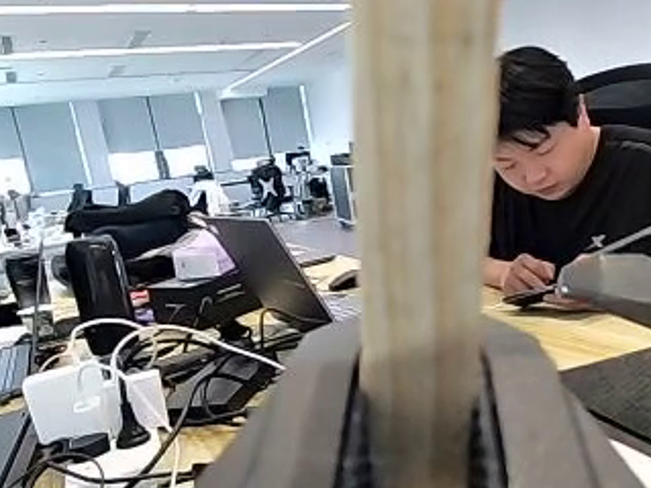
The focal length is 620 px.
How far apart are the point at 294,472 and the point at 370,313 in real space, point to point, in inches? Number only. 0.7
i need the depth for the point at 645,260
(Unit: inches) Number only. 4.6
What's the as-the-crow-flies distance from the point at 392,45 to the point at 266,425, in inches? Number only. 1.7
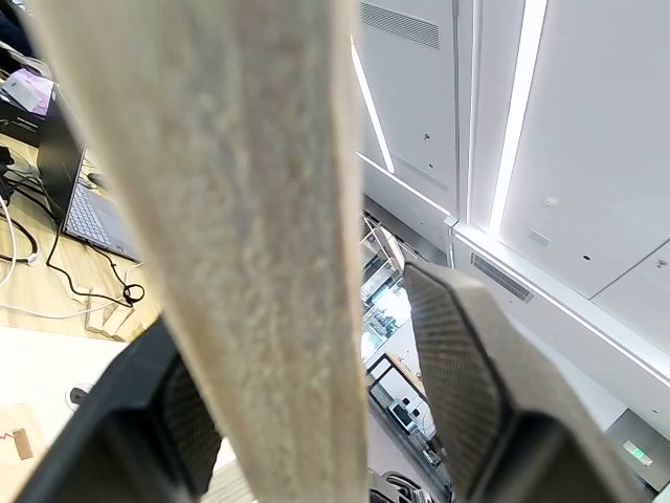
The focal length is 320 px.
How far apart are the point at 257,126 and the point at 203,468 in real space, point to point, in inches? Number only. 2.7
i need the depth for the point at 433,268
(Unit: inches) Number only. 3.3
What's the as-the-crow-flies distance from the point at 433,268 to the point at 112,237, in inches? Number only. 40.4
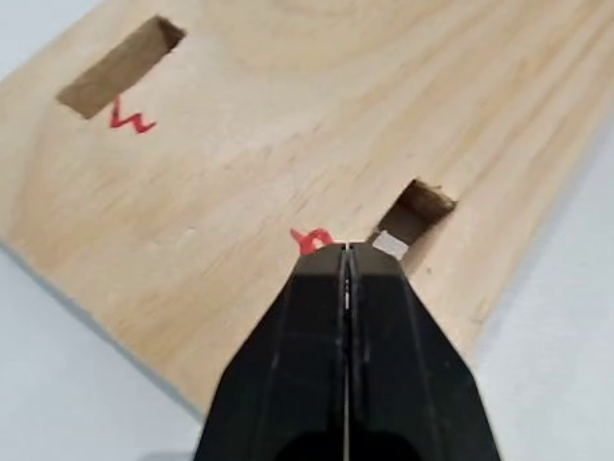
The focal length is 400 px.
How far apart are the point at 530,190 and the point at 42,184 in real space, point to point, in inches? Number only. 5.3
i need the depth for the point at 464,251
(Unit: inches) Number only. 4.1
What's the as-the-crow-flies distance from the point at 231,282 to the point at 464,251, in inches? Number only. 2.4
